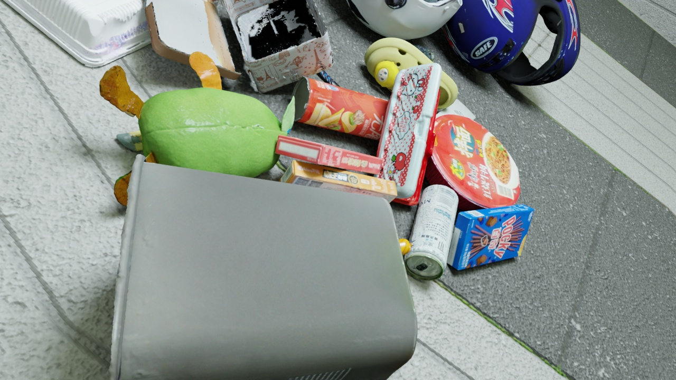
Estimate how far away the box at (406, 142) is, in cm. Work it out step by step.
Opposite edges: (424, 64), (394, 201)
Real span ~ 20.7 cm
Apparent span = sqrt((424 - 394)**2 + (201 - 64)**2) = 140 px
Focal length ~ 480 px
Depth = focal length * real span / apparent span = 480 * 20.7 / 140 = 71.0 cm
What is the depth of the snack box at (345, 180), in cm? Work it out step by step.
Opposite edges: (285, 170), (396, 191)
Real span ~ 15.2 cm
Apparent span = sqrt((396 - 285)**2 + (191 - 170)**2) = 113 px
Depth = focal length * real span / apparent span = 480 * 15.2 / 113 = 64.6 cm
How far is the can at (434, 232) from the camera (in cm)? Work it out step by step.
Opposite edges: (445, 185), (419, 280)
Real span ~ 14.3 cm
Apparent span = sqrt((445 - 419)**2 + (280 - 185)**2) = 98 px
Depth = focal length * real span / apparent span = 480 * 14.3 / 98 = 70.0 cm
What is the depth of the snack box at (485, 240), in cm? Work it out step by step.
Opposite edges: (447, 263), (534, 209)
Real span ~ 15.8 cm
Apparent span = sqrt((534 - 447)**2 + (263 - 209)**2) = 102 px
Depth = focal length * real span / apparent span = 480 * 15.8 / 102 = 74.4 cm
